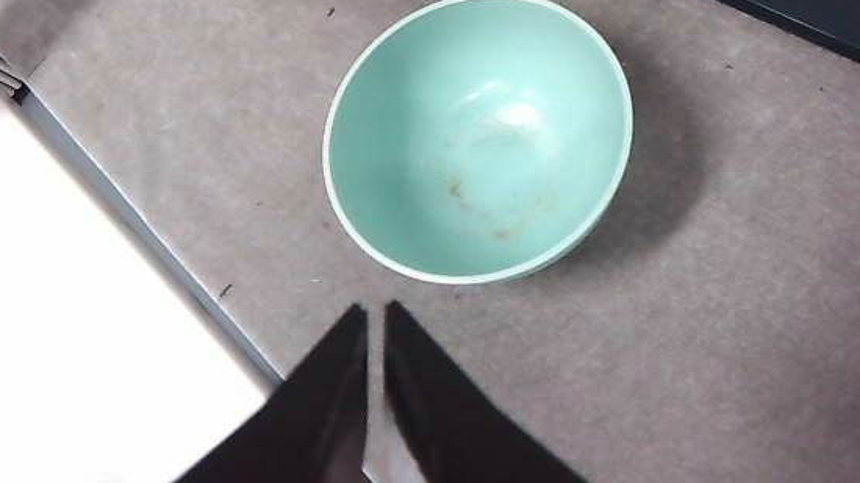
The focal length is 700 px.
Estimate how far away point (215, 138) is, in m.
0.39
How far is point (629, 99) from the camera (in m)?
0.24
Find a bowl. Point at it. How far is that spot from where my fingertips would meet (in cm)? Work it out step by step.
Where the fingertips would meet: at (377, 326), depth ≈ 12.3 cm
Bowl: at (476, 150), depth ≈ 32.1 cm
Ahead = object depth − fingertip depth = 32.1 − 12.3 = 19.8 cm
Right of the fingertips ≈ 4.7 cm
Down from the fingertips ≈ -3.3 cm
Distance = √(ahead² + right² + down²) = √(19.8² + 4.7² + (-3.3)²) = 20.6 cm
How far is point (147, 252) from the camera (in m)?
0.38
